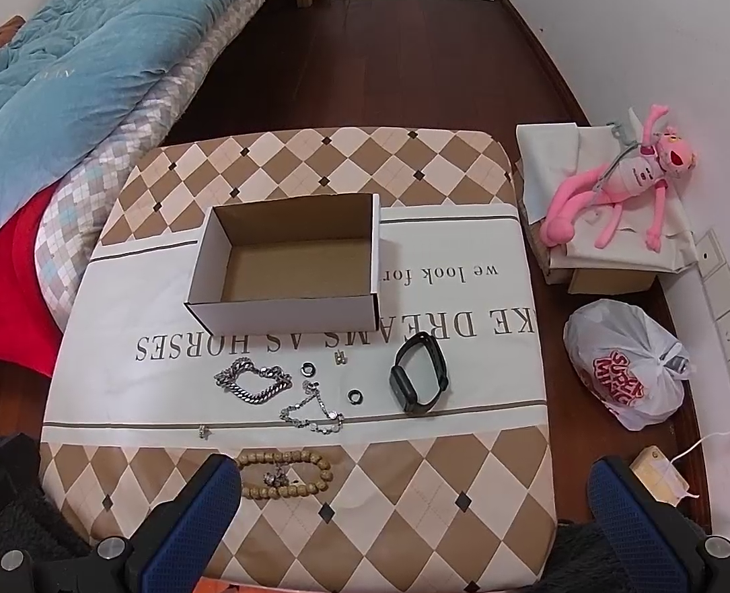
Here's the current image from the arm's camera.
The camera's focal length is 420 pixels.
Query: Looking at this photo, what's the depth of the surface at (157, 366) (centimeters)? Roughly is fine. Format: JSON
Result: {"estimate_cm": 41}
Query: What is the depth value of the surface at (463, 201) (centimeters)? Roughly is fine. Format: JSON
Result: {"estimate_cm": 49}
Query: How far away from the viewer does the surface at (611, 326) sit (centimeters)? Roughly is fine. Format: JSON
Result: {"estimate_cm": 74}
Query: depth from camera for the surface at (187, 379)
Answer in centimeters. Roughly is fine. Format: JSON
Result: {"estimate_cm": 40}
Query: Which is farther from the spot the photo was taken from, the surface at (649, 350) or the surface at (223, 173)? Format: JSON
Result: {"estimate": "surface at (649, 350)"}
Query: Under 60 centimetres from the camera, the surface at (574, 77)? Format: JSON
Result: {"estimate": false}
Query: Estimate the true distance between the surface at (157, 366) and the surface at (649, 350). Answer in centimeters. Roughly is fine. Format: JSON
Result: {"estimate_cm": 81}
